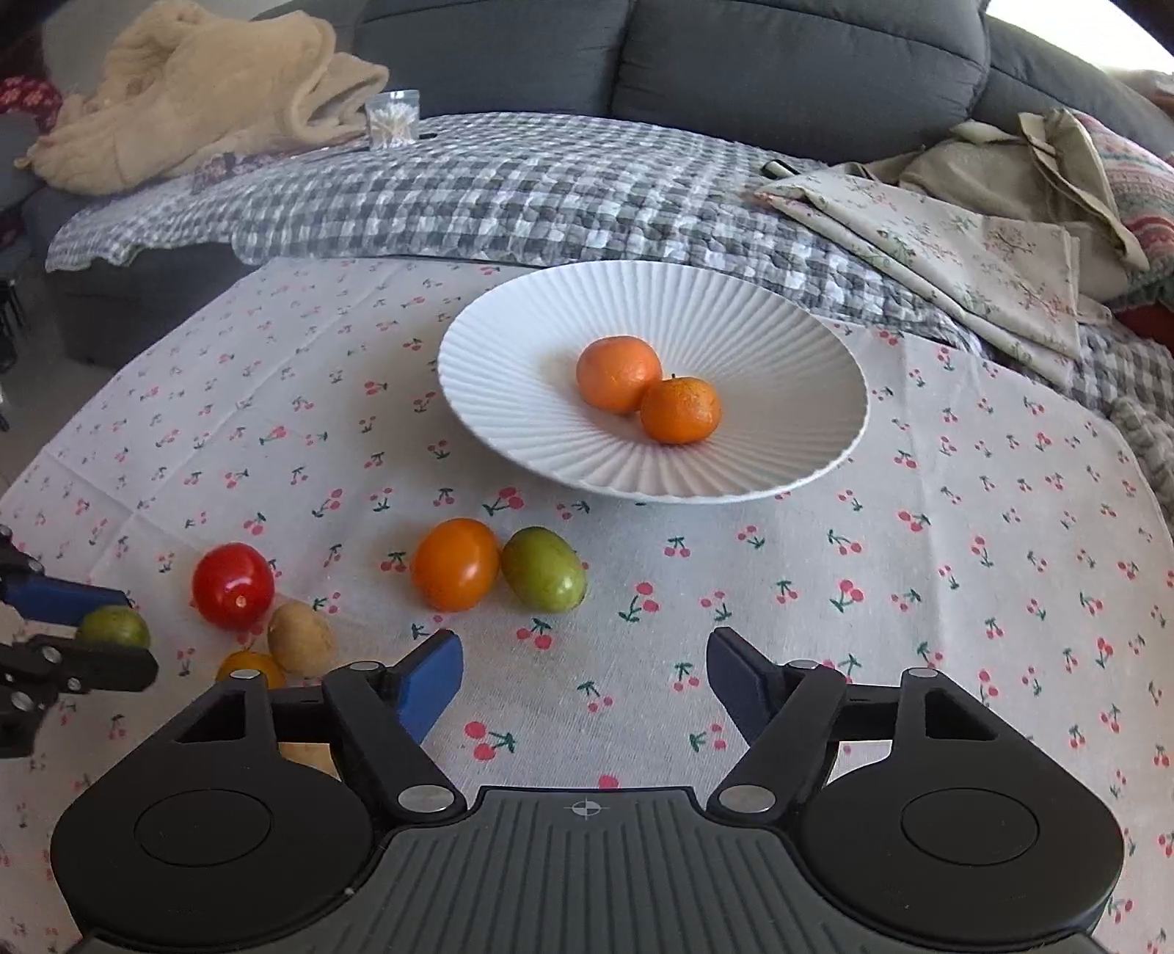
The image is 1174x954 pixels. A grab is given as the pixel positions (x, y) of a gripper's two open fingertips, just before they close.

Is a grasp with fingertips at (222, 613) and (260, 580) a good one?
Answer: No

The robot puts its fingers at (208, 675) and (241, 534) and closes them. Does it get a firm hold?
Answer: Yes

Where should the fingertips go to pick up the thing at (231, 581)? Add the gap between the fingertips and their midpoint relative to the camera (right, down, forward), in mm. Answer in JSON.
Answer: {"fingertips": [[189, 641], [295, 553]], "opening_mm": 63, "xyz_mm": [-147, 38, 195]}

